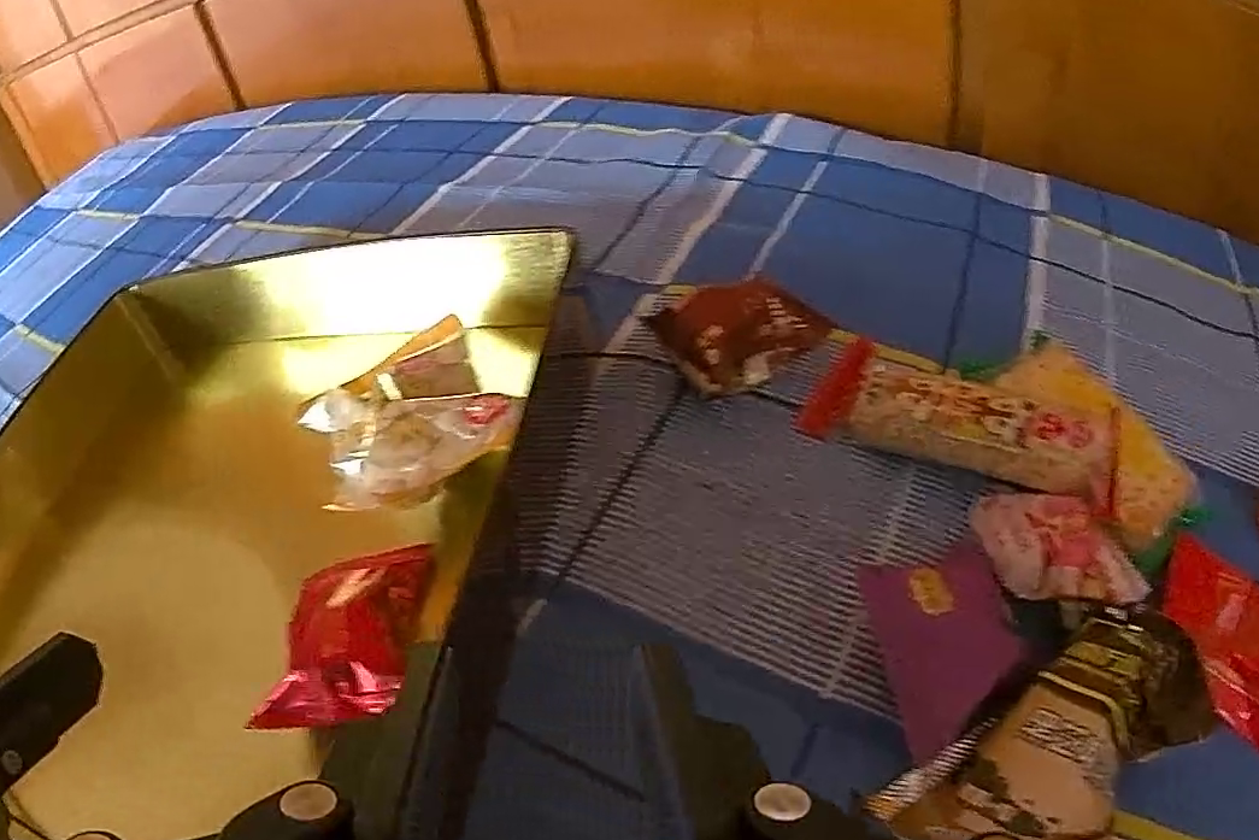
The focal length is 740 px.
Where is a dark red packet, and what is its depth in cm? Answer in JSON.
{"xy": [734, 333], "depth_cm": 26.5}
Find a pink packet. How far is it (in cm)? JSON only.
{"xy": [1053, 544], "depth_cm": 18.7}
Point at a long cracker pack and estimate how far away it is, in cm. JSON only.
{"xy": [969, 417], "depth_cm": 21.7}
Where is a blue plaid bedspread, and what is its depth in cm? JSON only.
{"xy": [800, 188], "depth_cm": 36.9}
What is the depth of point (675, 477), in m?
0.26
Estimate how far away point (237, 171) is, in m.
0.59
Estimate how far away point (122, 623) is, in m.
0.27
